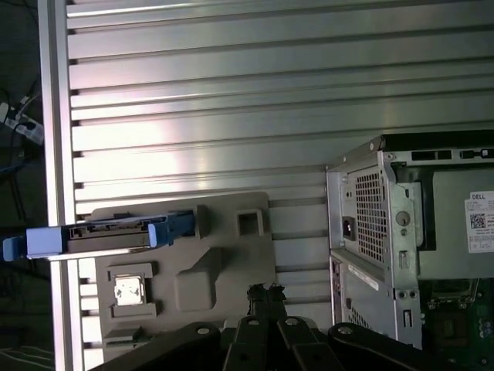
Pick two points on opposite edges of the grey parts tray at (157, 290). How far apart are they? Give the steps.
True size: about 21.4 cm
Edge pixels: (98, 284), (274, 265)
Size in pixels = sqrt((274 - 98)^2 + (284 - 265)^2) = 177 px
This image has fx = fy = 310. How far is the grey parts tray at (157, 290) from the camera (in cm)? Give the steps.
Distance from the camera = focal length * true size / size in pixels = 310 * 21.4 / 177 = 37.5 cm
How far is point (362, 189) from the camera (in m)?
0.285
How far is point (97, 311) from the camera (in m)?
0.375
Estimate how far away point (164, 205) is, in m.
0.371
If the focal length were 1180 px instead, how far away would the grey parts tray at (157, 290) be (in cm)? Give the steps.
Distance from the camera = focal length * true size / size in pixels = 1180 * 21.4 / 177 = 142.7 cm
